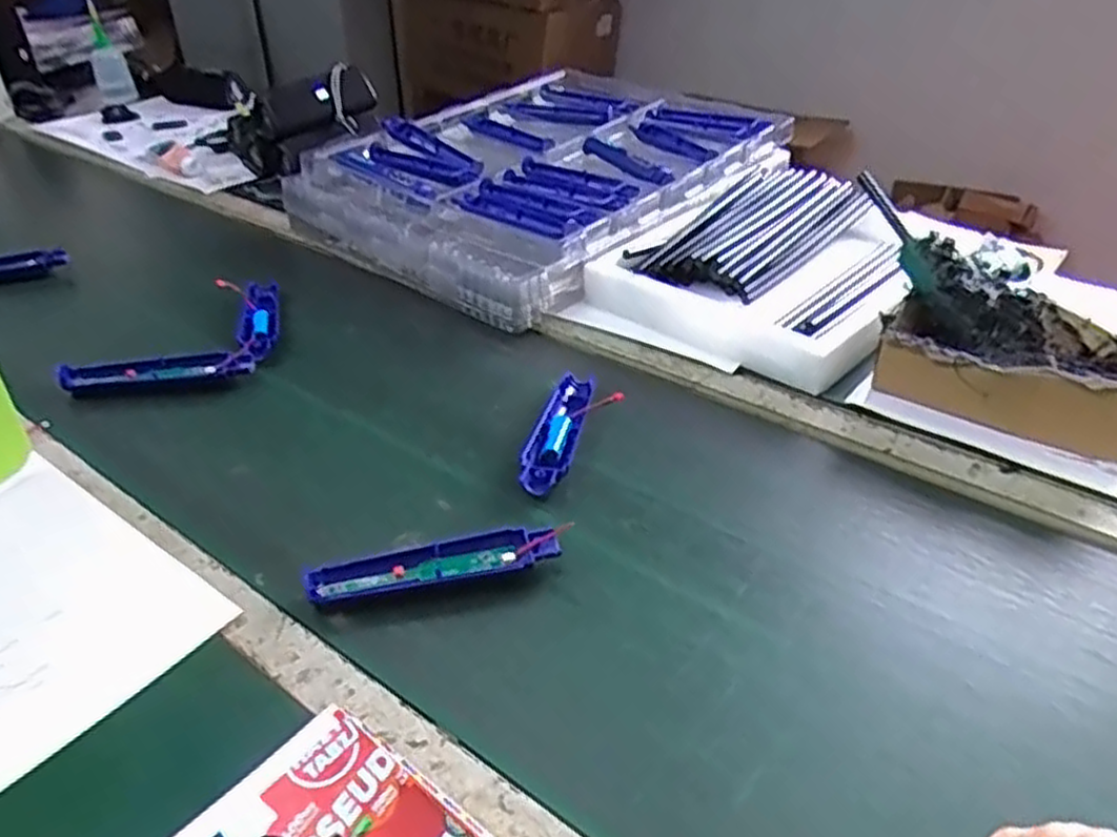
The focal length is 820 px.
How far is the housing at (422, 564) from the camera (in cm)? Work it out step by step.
Edges: (302, 580), (572, 525)
Real size ≈ 19.2 cm
Apparent size = √((572 − 302)² + (580 − 525)²) = 276 px
Depth = focal length × real size / apparent size = 820 × 19.2 / 276 = 57.0 cm
